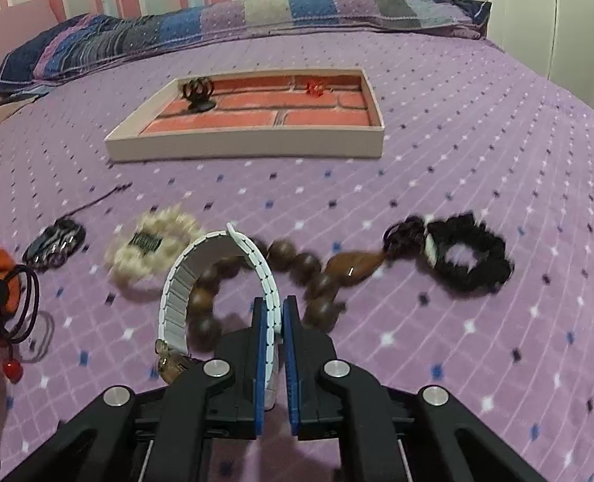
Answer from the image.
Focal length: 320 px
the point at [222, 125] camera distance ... 0.40 metres
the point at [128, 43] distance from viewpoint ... 0.93 metres
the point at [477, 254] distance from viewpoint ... 0.21 metres
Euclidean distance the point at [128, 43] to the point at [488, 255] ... 1.32 metres
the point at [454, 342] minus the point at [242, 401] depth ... 0.10 metres
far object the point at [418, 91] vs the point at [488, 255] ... the point at [418, 91]
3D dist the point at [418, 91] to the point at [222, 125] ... 0.33 metres
